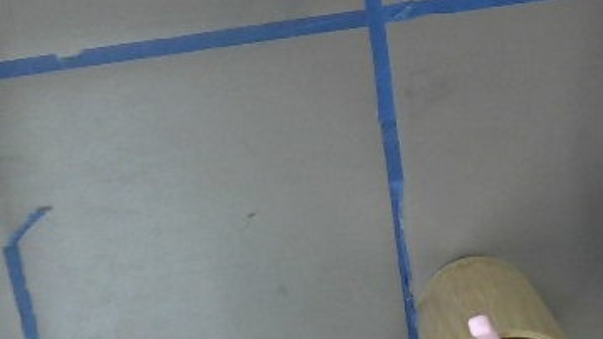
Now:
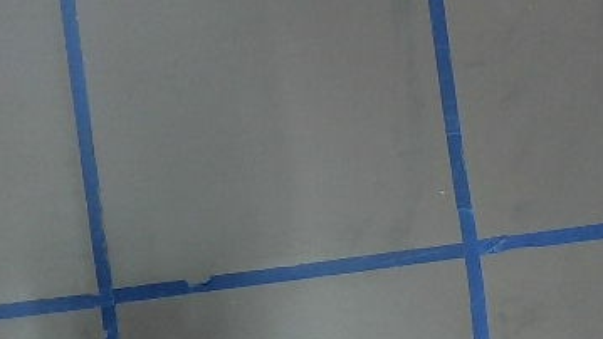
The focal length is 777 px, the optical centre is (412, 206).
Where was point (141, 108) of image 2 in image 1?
out of view
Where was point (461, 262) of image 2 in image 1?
[364, 31]
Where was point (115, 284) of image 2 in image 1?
out of view
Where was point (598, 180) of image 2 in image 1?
out of view
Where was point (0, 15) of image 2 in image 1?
out of view
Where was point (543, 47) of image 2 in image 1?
out of view
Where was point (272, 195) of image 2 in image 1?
out of view
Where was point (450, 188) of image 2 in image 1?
out of view
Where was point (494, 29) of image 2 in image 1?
out of view
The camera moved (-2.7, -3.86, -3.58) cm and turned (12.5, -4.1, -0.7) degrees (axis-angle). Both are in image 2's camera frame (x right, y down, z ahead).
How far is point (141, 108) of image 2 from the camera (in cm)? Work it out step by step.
Match in image 1: out of view, so can't triangulate
Depth ≈ 51.6 cm
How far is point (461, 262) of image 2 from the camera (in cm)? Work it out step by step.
Match in image 1: (364, 31)
Lens distortion: small
Without the rotation = (364, 31) rotated by (-12.5, 4.1, 0.7) degrees = (421, 203)
Disparity in y = 203 - 262 = -59 px
Pixels from centre = 203 - 206 = -3 px
Depth = (focal length · move down - pixels from centre · move ahead) / disparity = (777 · (-3.86) - (-3) · (-3.58)) / (-59) = (-2999.22 - 10.74) / (-59) = -3009.96 / (-59) = 51.0 cm
